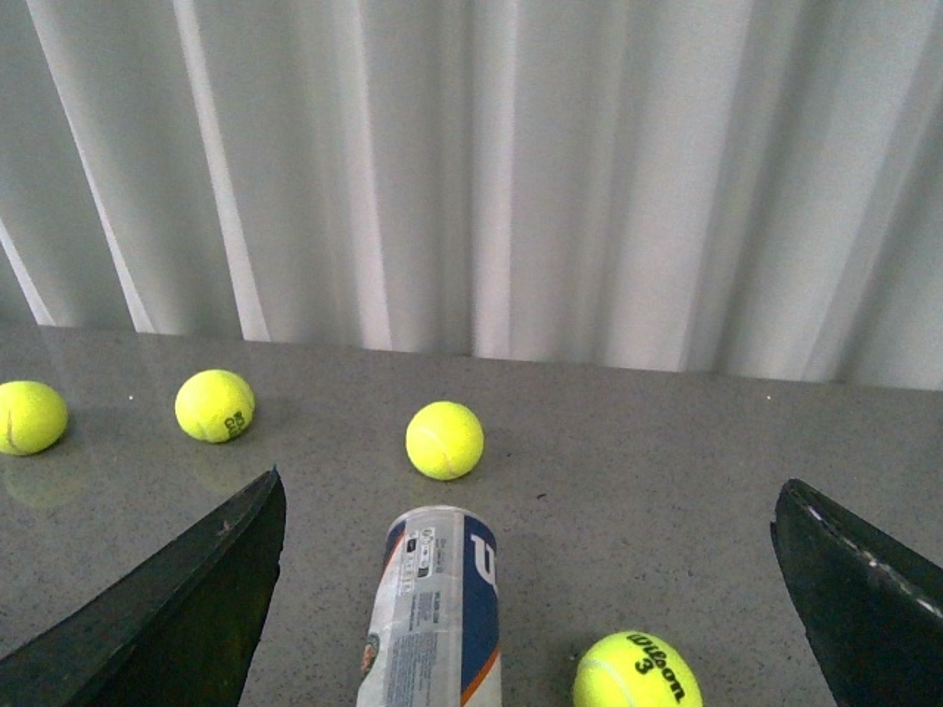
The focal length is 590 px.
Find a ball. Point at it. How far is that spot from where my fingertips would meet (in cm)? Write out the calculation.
Where the fingertips would meet: at (518, 492), depth ~ 10.0 cm
Ball: at (444, 433), depth ~ 50.3 cm
Forward = object depth - fingertip depth = 50.3 - 10.0 = 40.3 cm
Right of the fingertips ~ -3.2 cm
Down from the fingertips ~ 4.0 cm
Straight-line distance = sqrt(forward**2 + right**2 + down**2) = sqrt(40.3**2 + (-3.2)**2 + 4.0**2) = 40.6 cm
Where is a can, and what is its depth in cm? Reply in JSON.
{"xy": [433, 648], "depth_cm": 31.0}
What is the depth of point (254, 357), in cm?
72.4
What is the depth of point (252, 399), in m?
0.583
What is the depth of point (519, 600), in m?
0.419
